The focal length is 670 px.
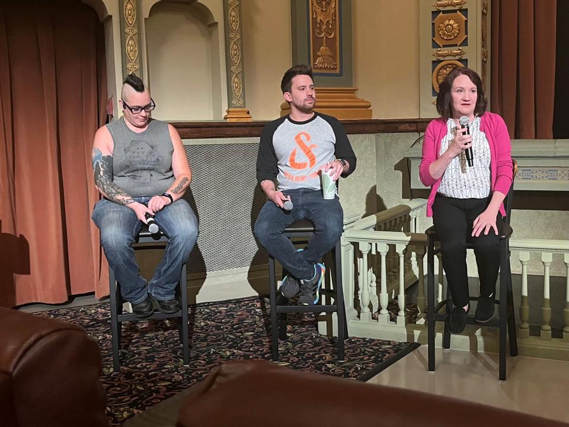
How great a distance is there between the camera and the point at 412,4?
5.02m

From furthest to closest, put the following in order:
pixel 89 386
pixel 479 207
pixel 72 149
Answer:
pixel 72 149
pixel 479 207
pixel 89 386

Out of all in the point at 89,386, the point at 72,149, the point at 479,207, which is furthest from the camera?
the point at 72,149

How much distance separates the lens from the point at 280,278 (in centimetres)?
453

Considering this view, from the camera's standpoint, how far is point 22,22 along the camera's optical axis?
395 cm

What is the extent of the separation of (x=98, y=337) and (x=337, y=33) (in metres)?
2.63

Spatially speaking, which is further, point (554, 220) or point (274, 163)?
point (554, 220)

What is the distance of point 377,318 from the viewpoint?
11.6 feet

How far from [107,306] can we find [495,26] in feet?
11.2

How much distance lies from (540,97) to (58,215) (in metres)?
3.48

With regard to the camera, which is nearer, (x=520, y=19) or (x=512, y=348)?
(x=512, y=348)

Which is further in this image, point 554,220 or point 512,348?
point 554,220

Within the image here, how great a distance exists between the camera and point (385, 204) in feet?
16.1

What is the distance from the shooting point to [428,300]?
2.88m

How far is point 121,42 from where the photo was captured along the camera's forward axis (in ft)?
13.2

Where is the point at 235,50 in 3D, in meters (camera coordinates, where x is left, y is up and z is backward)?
(0.33, 1.08, -4.43)

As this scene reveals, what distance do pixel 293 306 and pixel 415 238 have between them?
682mm

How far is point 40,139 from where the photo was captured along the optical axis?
13.5 ft

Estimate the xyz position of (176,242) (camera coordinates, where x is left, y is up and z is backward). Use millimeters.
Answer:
(473, -128, -2938)

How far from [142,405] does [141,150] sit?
1.13 m

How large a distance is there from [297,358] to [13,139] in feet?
7.36

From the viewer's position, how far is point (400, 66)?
5148mm

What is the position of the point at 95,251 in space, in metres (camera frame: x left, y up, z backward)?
(1.21, -0.24, -4.30)
